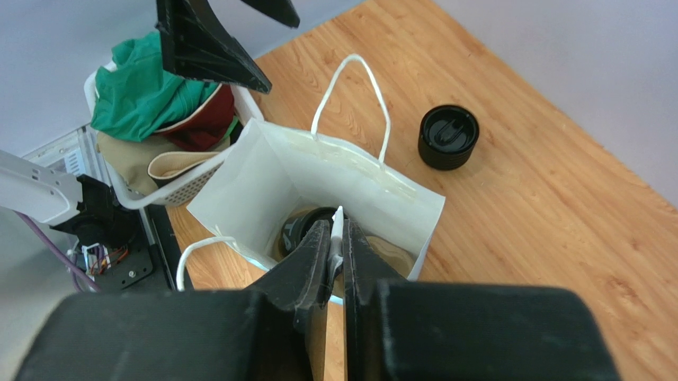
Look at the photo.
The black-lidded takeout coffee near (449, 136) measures 8.6 cm across.
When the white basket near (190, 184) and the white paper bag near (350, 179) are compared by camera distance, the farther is the white basket.
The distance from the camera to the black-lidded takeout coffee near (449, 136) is 54.6 cm.
